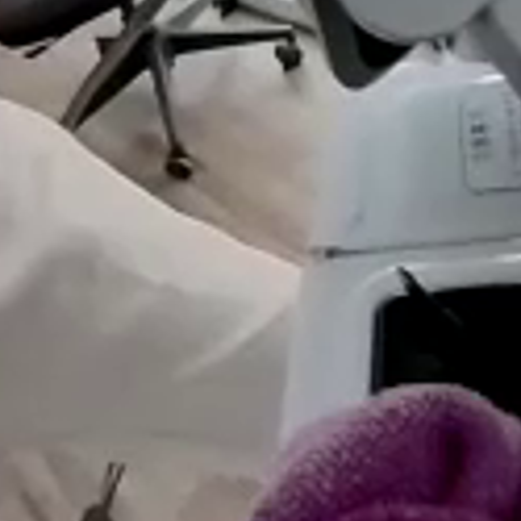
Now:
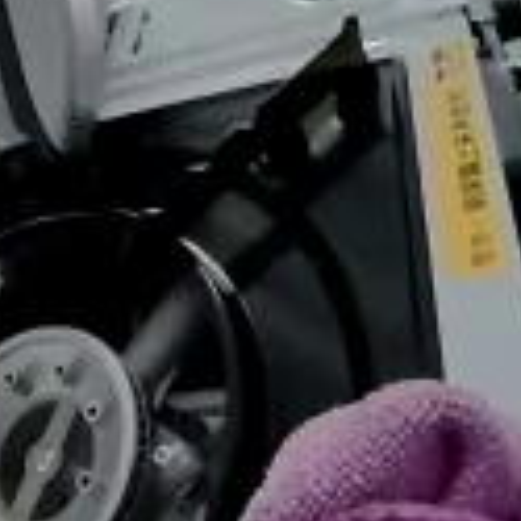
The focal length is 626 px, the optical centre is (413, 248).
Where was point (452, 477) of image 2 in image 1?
on the gripper
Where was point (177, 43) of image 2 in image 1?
out of view
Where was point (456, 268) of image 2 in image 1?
out of view
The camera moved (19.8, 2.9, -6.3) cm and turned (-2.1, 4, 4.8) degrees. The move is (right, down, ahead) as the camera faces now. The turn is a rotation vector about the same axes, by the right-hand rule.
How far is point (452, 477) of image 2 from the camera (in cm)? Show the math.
Match in image 1: it moves with the camera, so can't triangulate
Depth: about 8.7 cm
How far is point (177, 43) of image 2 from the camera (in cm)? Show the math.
Match in image 1: out of view, so can't triangulate
Depth: about 20.8 cm
